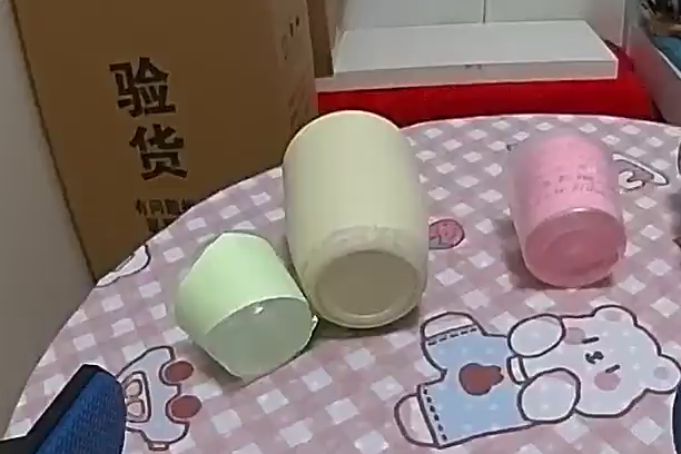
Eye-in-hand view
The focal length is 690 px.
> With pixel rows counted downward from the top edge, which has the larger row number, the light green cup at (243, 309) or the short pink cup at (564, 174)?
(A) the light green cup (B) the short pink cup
A
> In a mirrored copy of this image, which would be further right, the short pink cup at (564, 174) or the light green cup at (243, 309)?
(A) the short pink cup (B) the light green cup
B
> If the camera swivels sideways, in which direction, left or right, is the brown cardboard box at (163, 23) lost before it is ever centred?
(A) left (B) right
B
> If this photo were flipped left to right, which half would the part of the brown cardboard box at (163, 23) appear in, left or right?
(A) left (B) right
B
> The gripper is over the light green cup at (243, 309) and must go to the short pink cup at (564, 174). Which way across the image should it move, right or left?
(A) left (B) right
B
